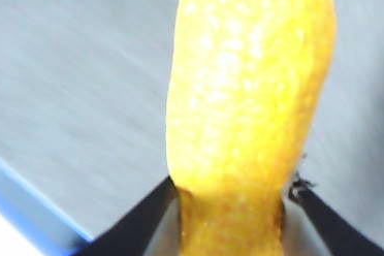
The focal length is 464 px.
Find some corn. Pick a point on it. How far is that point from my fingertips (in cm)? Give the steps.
Where the fingertips would meet: at (232, 187), depth ≈ 13.4 cm
Corn: at (251, 89), depth ≈ 9.9 cm
Ahead = object depth − fingertip depth = 9.9 − 13.4 = -3.5 cm
Right of the fingertips ≈ 0.4 cm
Down from the fingertips ≈ -2.8 cm
Distance = √(ahead² + right² + down²) = √((-3.5)² + 0.4² + (-2.8)²) = 4.5 cm
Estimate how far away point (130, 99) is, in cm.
32.6
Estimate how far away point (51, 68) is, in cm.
34.2
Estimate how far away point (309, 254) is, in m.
0.101
